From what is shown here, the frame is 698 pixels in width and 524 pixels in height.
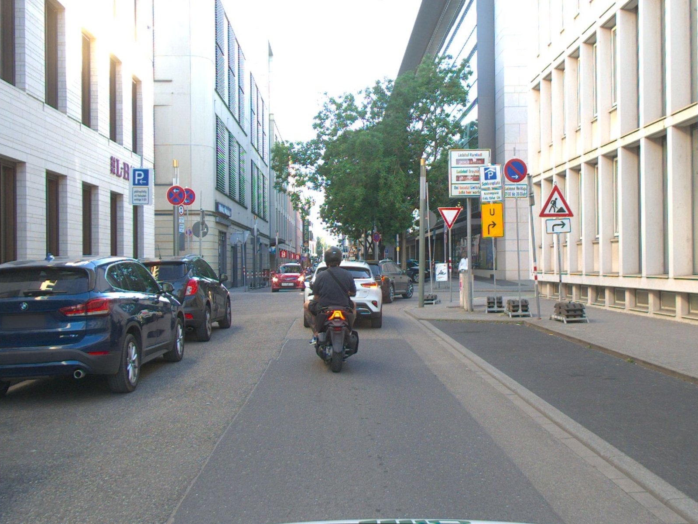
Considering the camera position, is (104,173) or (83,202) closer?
(83,202)

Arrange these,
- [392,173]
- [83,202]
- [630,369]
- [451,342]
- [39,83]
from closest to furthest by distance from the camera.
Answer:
[630,369], [451,342], [39,83], [83,202], [392,173]

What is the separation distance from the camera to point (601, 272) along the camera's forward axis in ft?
60.2

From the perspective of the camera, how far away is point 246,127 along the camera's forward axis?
5531 cm

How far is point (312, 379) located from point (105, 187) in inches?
557

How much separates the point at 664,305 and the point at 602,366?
663cm

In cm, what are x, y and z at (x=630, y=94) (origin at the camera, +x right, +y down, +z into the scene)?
(685, -390, 1688)

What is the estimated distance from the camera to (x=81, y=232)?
1920cm

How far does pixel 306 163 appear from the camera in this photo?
4291cm

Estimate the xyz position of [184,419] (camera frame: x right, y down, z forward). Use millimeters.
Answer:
(-1618, 1480, 7024)

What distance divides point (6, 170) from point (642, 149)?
14.1m

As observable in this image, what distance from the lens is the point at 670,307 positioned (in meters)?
15.1

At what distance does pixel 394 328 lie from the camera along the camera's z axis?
1617 cm

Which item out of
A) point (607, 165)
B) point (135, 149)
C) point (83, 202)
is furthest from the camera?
point (135, 149)

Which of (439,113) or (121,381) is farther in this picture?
(439,113)

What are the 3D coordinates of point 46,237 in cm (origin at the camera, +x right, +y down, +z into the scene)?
(-709, -55, 1686)

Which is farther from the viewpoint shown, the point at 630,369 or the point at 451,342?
the point at 451,342

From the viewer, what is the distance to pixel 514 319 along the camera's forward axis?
16433 millimetres

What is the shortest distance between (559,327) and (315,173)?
29.8 metres

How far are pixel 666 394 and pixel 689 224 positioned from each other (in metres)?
7.67

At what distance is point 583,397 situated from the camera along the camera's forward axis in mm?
7789

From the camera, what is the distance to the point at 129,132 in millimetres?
23639

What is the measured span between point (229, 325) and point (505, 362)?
7699 mm
